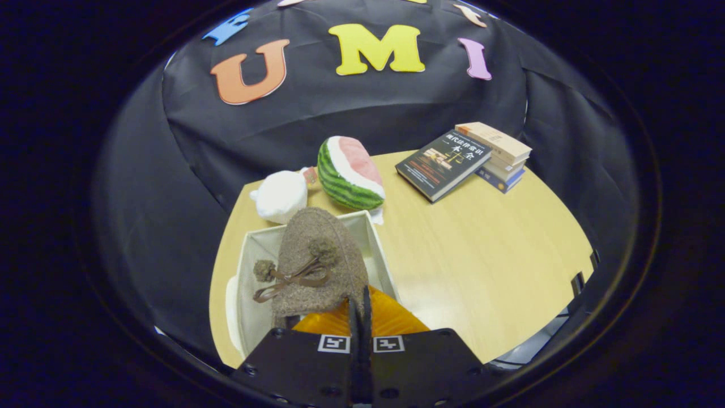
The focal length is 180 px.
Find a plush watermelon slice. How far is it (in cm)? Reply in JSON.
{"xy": [351, 180], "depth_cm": 38.8}
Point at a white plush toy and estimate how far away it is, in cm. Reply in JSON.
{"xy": [280, 196], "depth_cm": 39.4}
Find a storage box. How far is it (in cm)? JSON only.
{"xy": [247, 313], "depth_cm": 16.2}
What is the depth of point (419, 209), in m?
0.459
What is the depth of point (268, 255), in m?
0.282
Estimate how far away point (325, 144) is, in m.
0.452
